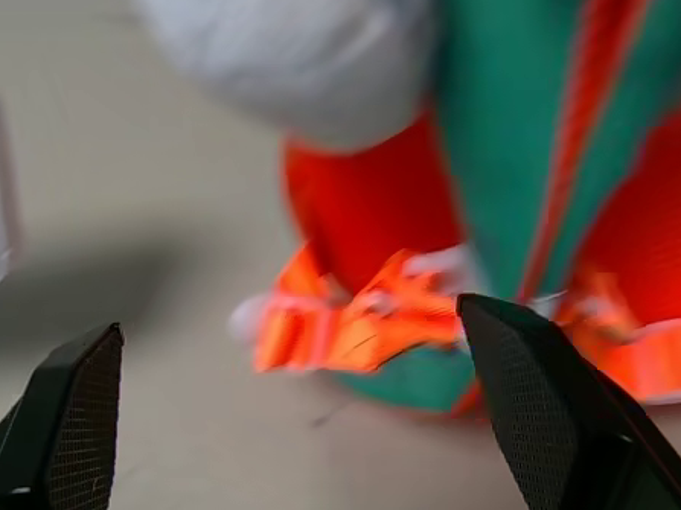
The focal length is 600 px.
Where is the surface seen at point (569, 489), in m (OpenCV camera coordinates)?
(0.036, 0.037, 0.094)

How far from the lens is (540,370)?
0.104m

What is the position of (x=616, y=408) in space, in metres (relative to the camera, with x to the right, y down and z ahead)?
(0.042, 0.024, 0.094)

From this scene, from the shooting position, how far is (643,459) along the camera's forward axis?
8.5 cm

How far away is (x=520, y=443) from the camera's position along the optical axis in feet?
0.369

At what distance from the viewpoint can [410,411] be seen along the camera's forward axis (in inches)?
11.50

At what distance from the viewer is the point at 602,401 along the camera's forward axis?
0.095 meters

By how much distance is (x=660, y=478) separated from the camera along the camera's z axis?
3.21 inches

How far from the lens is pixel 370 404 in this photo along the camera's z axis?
29.6cm

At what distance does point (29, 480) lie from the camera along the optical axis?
7.5 cm
